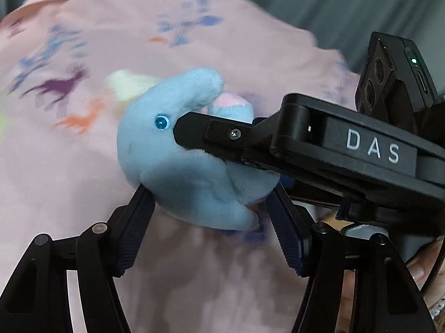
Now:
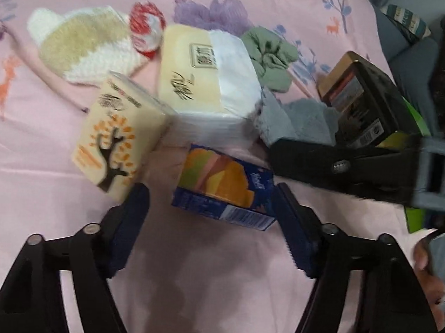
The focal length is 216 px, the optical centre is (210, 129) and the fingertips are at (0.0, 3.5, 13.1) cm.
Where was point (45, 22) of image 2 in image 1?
[131, 84]
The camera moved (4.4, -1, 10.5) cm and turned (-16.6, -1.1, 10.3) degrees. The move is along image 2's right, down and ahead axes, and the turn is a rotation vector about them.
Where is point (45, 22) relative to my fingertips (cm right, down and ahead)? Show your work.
Same point in image 1: (131, 84)
Lens distortion: too large to triangulate
Depth by eye ≈ 15.4 cm
Right of the camera ≈ -17.0 cm
Down from the camera ≈ -11.0 cm
Offset = (right, down, depth) - fingertips = (-17.0, -11.0, 15.4) - (0.0, 3.5, 13.1) = (-17.0, -14.5, 2.3) cm
Would closing now pinch that exact spot? no
